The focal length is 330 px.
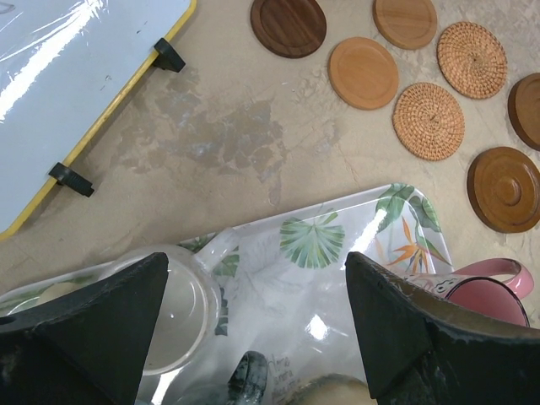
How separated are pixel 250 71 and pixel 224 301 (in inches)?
9.61

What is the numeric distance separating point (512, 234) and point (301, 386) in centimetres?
32.6

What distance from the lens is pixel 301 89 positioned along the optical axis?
14.58 inches

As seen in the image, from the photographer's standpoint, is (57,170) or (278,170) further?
(278,170)

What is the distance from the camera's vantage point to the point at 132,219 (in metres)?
0.311

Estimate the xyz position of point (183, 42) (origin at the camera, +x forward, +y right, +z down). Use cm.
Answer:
(34.7, -9.7, -17.3)

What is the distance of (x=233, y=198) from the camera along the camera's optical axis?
13.20 inches

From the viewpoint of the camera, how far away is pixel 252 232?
326 millimetres

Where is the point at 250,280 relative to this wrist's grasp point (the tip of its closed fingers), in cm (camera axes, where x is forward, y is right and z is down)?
(17.2, -1.5, 4.8)

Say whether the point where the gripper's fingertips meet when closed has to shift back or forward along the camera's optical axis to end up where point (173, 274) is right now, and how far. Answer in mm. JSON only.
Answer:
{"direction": "forward", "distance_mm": 80}

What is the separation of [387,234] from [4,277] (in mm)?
370

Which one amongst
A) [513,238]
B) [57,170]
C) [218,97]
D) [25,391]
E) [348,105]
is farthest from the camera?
[513,238]

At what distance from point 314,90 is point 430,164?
0.167m

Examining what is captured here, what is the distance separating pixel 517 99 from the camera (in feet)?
1.407

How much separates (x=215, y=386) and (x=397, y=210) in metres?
0.258

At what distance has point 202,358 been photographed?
30.0cm

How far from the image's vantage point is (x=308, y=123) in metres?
0.366

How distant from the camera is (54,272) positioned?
0.290 meters

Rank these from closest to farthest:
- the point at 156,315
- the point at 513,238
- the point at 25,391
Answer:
the point at 25,391 < the point at 156,315 < the point at 513,238

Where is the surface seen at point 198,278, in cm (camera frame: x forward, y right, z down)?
(22.9, -5.3, 5.1)

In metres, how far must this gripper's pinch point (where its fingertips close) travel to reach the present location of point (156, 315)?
0.047

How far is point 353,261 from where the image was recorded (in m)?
0.138

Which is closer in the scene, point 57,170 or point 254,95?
point 57,170

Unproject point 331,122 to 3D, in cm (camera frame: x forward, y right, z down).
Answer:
(37.3, 6.5, -9.4)

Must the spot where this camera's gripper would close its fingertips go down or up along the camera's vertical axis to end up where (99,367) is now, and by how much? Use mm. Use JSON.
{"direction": "down", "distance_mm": 20}
